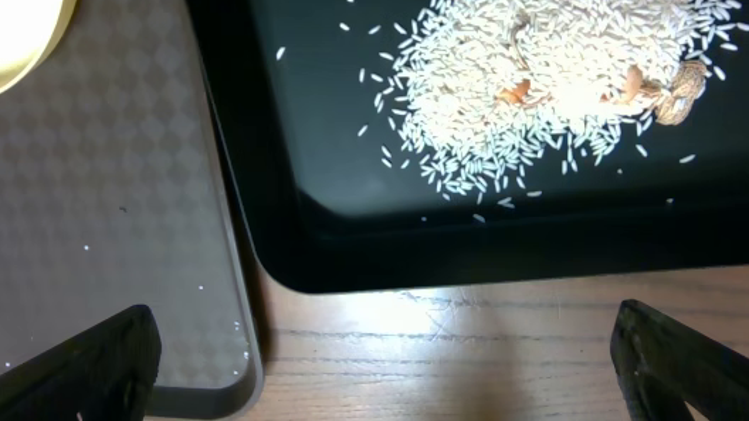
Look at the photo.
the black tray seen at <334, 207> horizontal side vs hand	Left
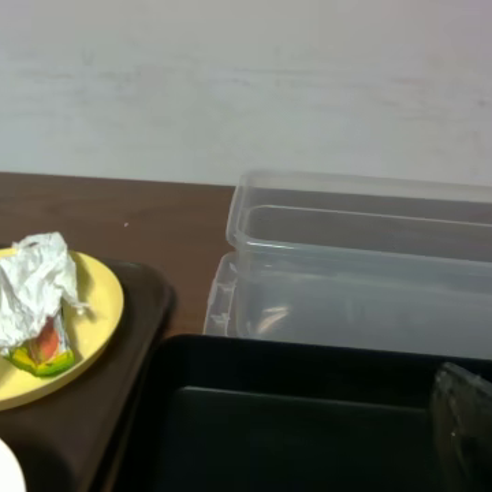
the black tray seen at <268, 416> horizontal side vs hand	Right
